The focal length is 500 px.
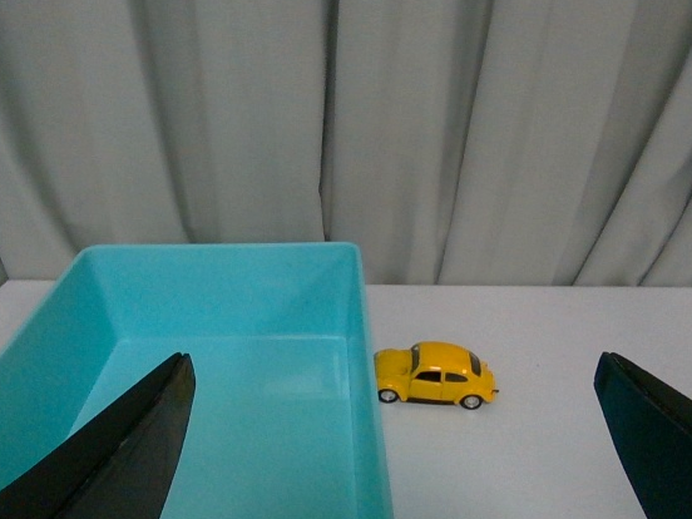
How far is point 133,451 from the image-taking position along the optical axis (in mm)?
76

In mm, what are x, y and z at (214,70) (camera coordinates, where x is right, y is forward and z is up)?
(-112, 421, 161)

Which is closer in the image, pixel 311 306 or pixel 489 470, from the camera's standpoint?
pixel 489 470

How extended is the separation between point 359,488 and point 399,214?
0.268 m

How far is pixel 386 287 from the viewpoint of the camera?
0.565 metres

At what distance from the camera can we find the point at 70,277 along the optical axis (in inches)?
15.88

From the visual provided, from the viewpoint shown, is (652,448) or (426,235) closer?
(652,448)

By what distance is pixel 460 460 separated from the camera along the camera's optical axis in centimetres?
38.1

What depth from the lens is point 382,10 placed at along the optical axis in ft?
1.300

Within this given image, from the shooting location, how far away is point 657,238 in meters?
0.537

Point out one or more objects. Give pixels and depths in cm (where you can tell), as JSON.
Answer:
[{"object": "toy", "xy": [435, 375], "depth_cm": 40.6}, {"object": "turquoise bin", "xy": [349, 307]}]

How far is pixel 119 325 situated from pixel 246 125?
22.3 cm

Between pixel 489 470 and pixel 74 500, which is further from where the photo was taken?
pixel 489 470

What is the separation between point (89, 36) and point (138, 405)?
422mm

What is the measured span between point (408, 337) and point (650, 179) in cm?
28.1

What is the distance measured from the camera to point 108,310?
0.460m

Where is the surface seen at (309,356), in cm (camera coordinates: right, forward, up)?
(-3.4, 46.7, -9.0)

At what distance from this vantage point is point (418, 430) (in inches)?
15.87
